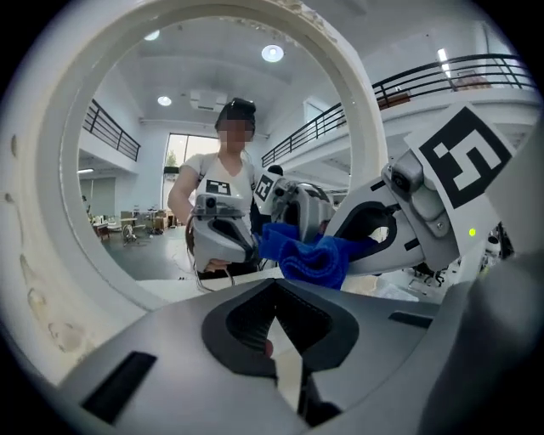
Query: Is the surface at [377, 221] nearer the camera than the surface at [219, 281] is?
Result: Yes
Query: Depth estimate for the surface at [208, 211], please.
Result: 0.208 metres
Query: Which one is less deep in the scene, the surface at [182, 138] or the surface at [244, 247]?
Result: The surface at [244, 247]
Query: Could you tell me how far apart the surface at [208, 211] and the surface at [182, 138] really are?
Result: 7.038 metres
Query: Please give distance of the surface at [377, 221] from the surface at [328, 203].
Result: 0.095 metres
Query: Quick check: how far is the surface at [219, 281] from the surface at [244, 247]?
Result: 0.445 metres
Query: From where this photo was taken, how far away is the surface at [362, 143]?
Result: 0.208 metres
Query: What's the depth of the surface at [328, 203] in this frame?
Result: 0.211 metres
